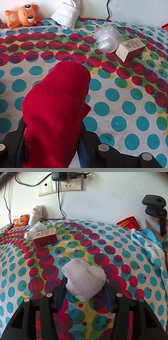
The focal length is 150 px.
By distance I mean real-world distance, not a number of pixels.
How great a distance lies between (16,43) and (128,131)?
0.909 ft

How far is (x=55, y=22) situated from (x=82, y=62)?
0.523ft

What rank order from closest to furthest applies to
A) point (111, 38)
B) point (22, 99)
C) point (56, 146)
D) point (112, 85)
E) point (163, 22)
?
point (56, 146) → point (22, 99) → point (112, 85) → point (111, 38) → point (163, 22)

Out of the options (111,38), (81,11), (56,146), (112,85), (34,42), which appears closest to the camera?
(56,146)

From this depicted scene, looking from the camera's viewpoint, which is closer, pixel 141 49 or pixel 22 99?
pixel 22 99

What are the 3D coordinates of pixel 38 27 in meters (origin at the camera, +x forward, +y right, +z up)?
(0.331, -0.108, 0.139)

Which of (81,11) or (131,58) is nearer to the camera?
(131,58)

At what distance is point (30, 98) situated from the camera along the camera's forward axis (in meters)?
0.096

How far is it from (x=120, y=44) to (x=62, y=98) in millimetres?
223

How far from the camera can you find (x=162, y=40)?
380mm

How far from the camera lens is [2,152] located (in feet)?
0.203

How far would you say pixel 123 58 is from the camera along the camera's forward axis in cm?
28.7

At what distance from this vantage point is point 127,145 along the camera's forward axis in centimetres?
18.9

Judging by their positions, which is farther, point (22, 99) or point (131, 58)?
point (131, 58)

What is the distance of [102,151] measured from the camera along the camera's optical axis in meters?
0.075

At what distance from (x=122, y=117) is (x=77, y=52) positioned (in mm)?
152

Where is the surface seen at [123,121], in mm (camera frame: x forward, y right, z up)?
(212, 60, -55)

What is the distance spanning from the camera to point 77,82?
105mm

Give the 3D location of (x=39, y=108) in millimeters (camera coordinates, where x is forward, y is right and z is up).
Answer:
(91, -28, -16)

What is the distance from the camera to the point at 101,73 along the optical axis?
26.4 centimetres

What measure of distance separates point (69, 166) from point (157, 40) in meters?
0.379

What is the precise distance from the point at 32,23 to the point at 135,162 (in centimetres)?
35.8

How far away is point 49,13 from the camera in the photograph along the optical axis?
1.146ft
